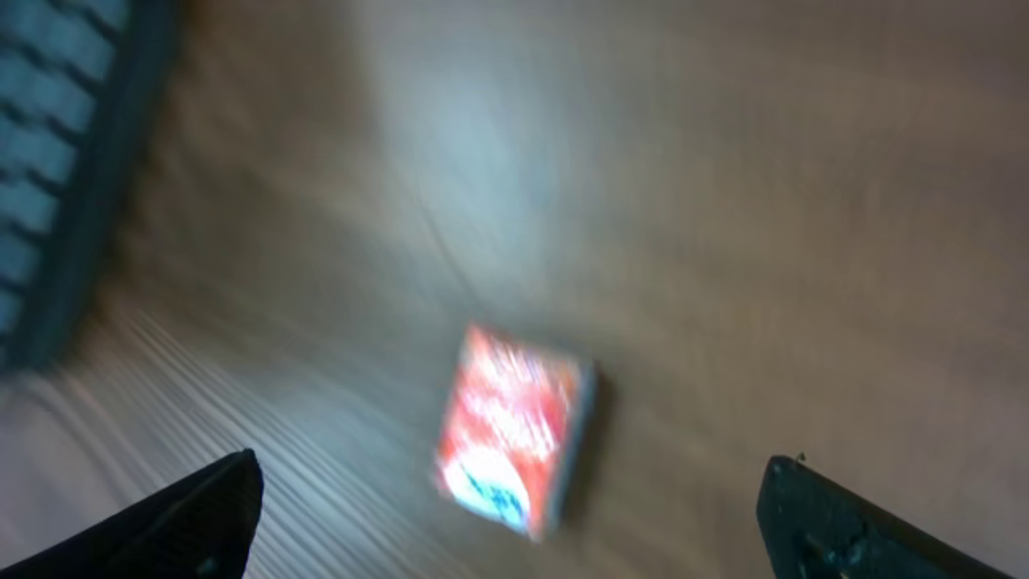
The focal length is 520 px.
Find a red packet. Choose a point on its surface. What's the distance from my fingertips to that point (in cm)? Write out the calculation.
Where the fingertips would meet: pixel (508, 479), depth: about 9.5 cm
Red packet: pixel (523, 388), depth: about 21.7 cm
Ahead = object depth - fingertip depth = 21.7 - 9.5 = 12.2 cm
Right of the fingertips: about 0.6 cm
Down from the fingertips: about 0.7 cm
Straight-line distance = sqrt(ahead^2 + right^2 + down^2) = sqrt(12.2^2 + 0.6^2 + 0.7^2) = 12.2 cm
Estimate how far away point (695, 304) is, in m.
0.221
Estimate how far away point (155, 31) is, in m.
0.359
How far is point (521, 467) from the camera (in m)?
0.213
